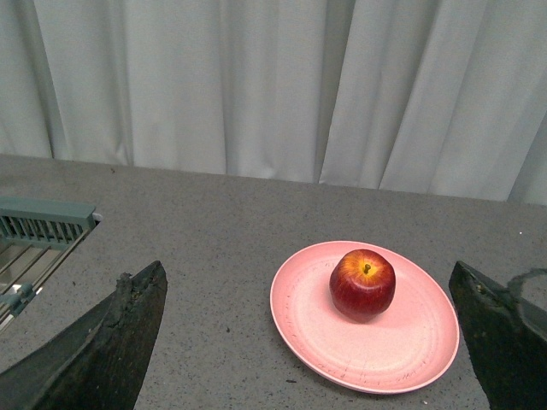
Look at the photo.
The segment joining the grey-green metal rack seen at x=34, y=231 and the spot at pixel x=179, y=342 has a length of 42.9 centimeters.
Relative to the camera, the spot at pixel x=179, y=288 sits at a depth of 46.8 centimeters.
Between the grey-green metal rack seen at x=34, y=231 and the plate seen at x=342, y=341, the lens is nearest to the plate.
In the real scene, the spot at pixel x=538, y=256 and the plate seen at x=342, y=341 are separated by 40.5 centimeters, point to point.
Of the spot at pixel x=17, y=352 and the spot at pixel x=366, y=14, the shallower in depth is the spot at pixel x=17, y=352.
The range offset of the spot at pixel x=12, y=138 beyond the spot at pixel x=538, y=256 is 20.5 centimeters.
